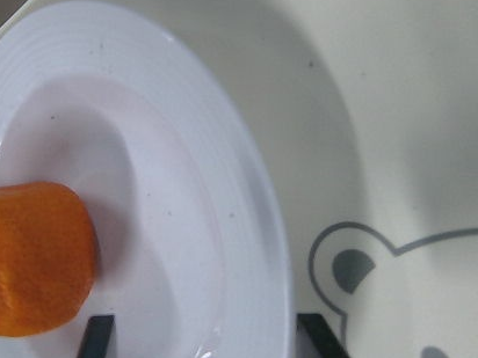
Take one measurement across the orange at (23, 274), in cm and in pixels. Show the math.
True size ≈ 6.6 cm
Edges: (11, 186), (31, 333)
Apparent size = sqrt((31 - 11)^2 + (333 - 186)^2) = 148 px
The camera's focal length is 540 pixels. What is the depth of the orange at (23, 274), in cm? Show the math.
Depth = focal length * true size / apparent size = 540 * 6.6 / 148 = 24.1 cm
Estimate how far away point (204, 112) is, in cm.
18.9
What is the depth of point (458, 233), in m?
0.17
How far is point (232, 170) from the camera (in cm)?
18.4
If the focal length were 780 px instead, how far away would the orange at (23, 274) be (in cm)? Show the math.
Depth = focal length * true size / apparent size = 780 * 6.6 / 148 = 34.8 cm
